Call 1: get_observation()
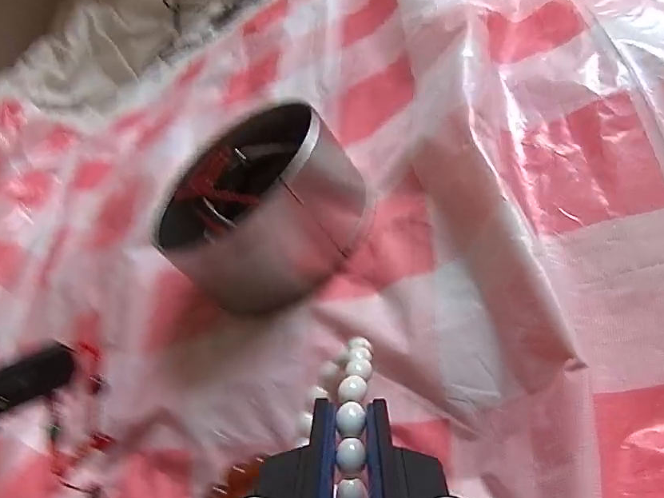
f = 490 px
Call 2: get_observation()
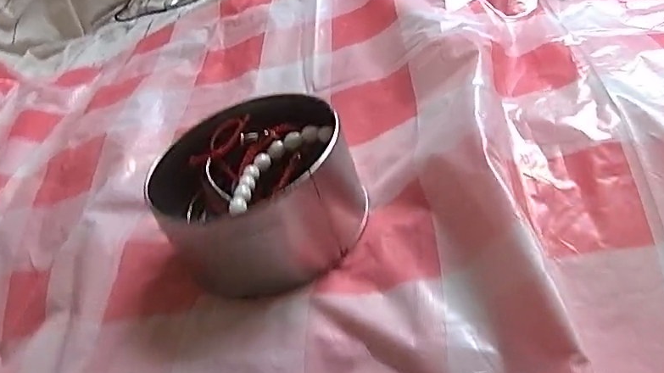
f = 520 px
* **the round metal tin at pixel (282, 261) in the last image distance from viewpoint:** 222 millimetres
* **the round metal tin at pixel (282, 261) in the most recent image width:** 88 millimetres
